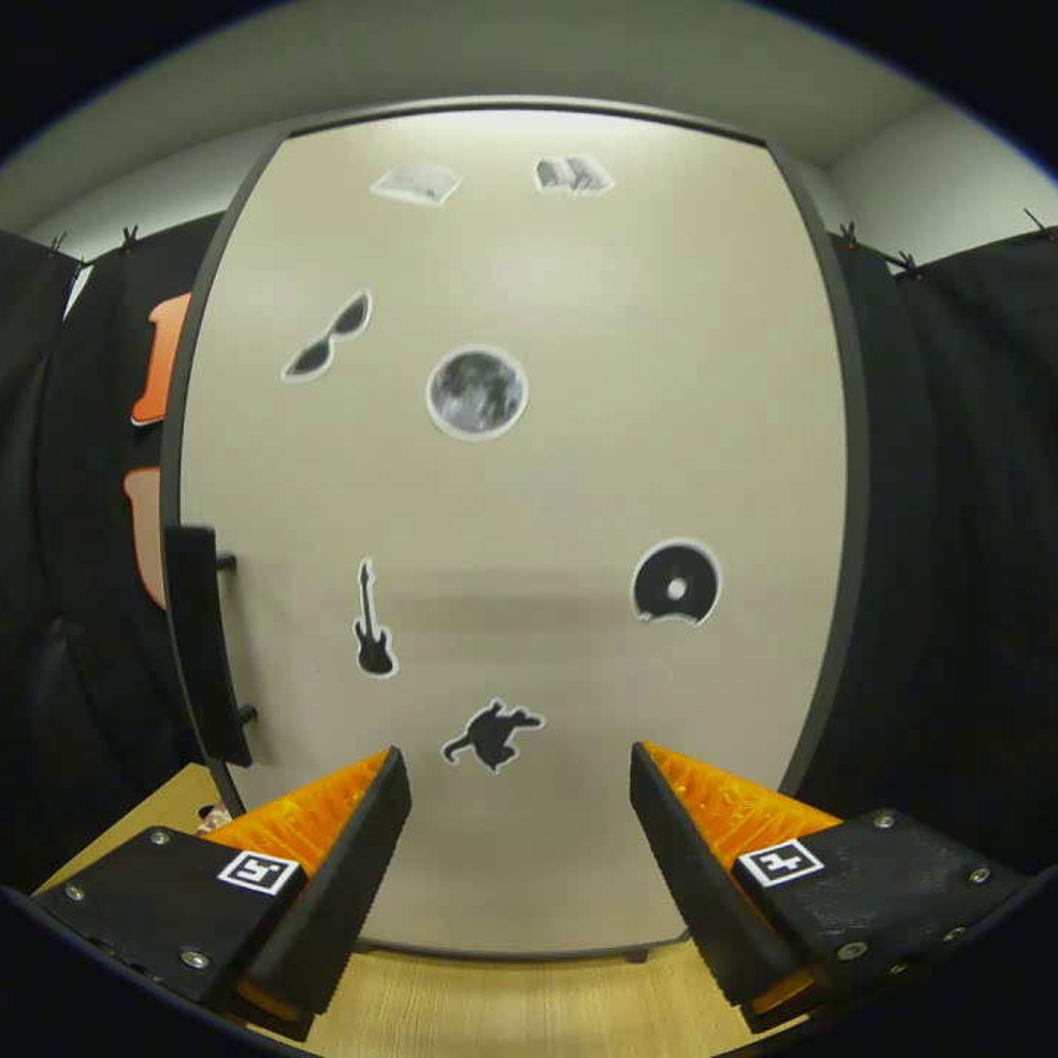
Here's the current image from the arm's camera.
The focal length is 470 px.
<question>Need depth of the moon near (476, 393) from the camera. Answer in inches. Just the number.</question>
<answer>8.6</answer>
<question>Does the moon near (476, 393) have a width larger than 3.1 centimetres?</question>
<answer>Yes</answer>
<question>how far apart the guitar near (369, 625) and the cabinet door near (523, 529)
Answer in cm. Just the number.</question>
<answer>9.7</answer>
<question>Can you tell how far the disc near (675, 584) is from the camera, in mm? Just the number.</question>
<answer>228</answer>
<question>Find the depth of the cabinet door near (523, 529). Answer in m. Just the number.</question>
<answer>0.225</answer>
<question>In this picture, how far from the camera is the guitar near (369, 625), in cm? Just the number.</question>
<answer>23.1</answer>
